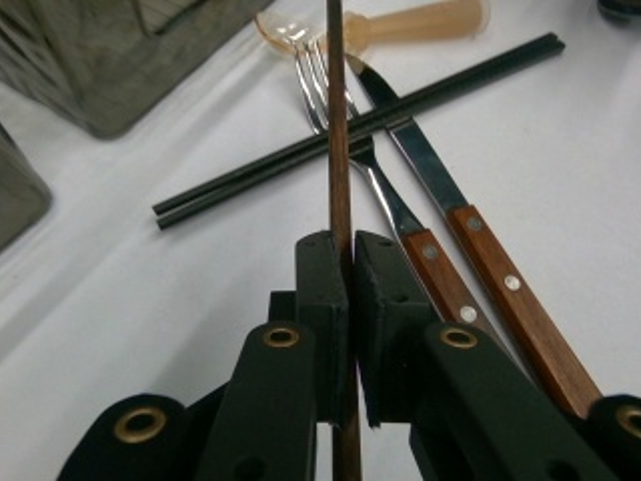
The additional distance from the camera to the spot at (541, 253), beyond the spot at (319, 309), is 10.8cm.
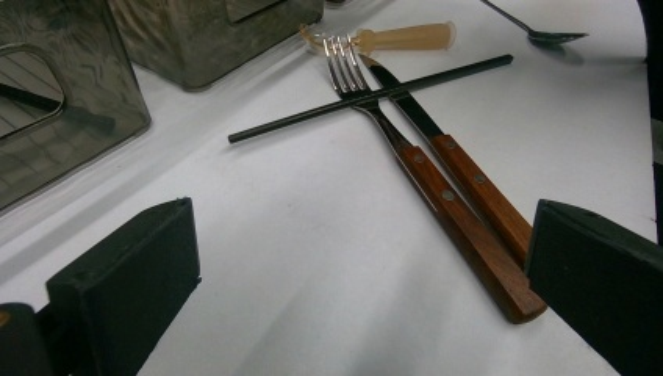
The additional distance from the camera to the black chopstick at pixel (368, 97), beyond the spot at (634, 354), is 15.7cm.
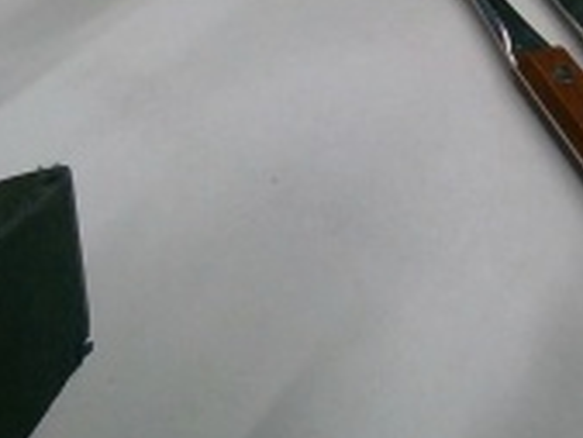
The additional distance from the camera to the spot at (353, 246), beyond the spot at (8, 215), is 7.6cm.
